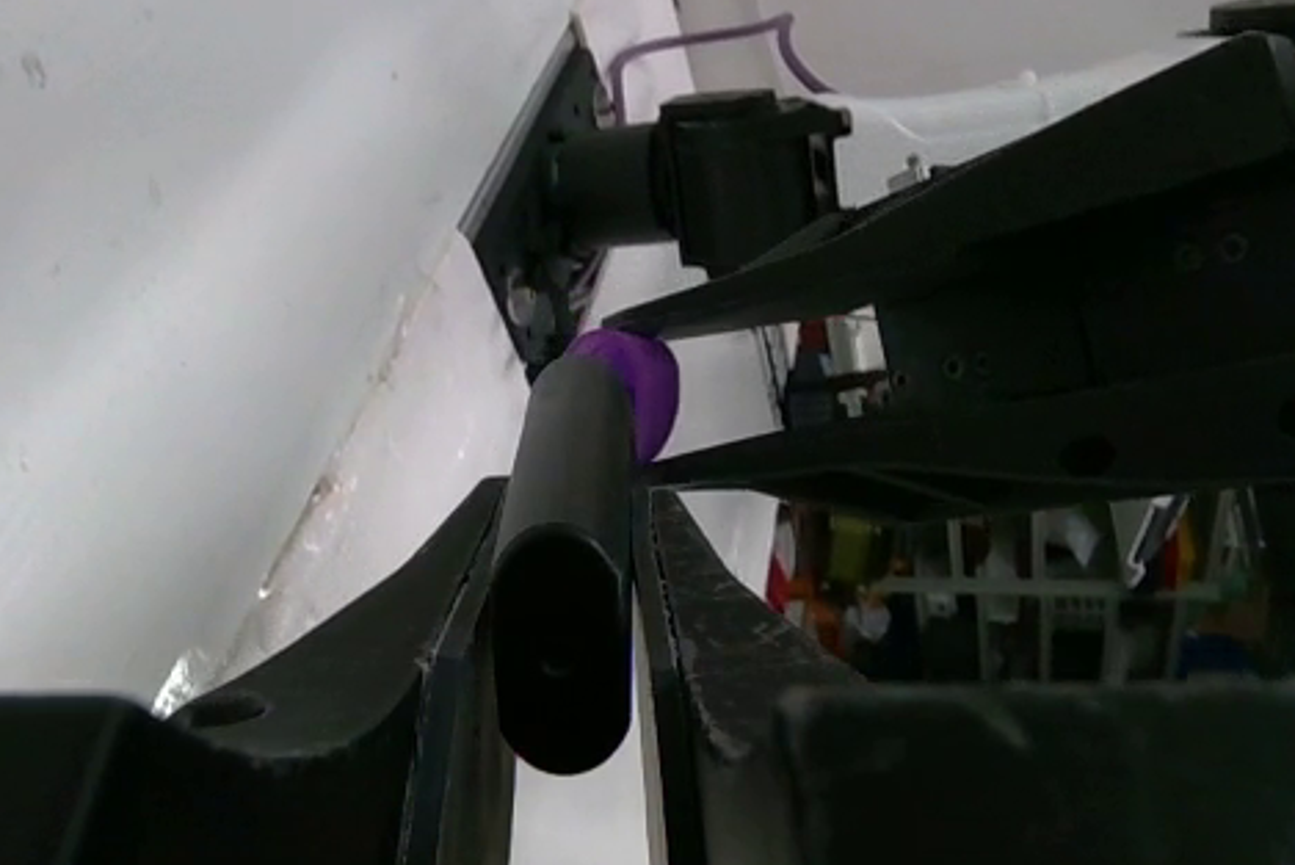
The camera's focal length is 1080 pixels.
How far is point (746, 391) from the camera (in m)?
1.025
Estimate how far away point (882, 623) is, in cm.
507.2
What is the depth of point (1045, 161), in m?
0.186
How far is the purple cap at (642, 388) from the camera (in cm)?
19.1
